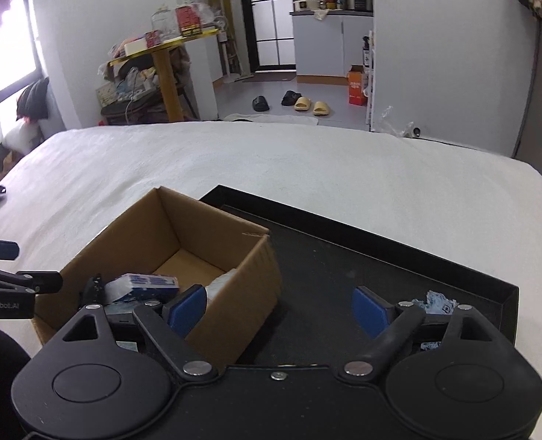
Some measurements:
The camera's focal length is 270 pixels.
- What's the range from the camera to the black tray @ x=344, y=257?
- Roughly 30 cm.
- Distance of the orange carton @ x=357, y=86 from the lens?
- Depth: 174 cm.
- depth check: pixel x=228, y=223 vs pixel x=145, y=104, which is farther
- Farther: pixel x=145, y=104
